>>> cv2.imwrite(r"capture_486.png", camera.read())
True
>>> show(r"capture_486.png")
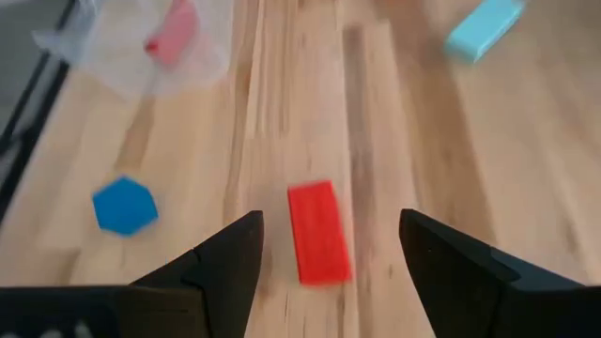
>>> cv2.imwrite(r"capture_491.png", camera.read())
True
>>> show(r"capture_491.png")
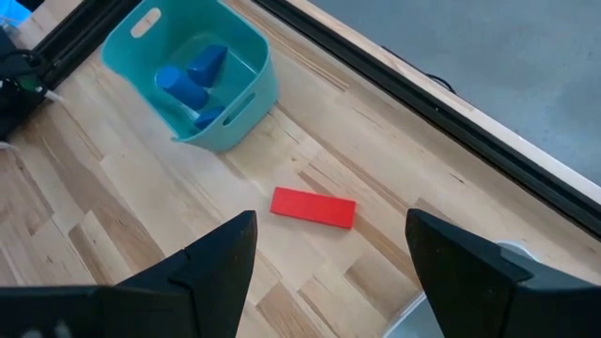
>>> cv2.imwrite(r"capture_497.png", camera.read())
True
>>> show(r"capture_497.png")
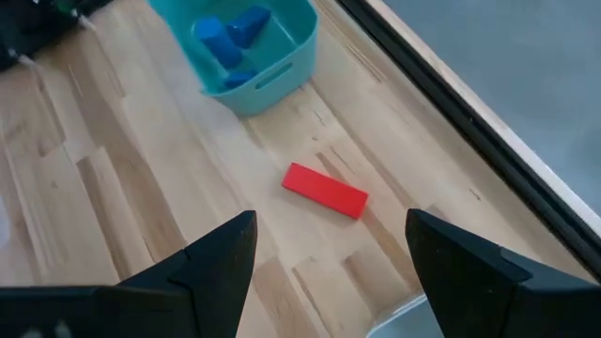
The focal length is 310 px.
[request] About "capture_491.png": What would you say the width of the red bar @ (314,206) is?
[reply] 0.030 m
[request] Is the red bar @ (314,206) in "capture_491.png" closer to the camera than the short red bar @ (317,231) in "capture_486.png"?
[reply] no
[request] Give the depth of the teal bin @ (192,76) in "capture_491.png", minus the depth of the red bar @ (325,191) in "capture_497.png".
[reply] 0.081 m
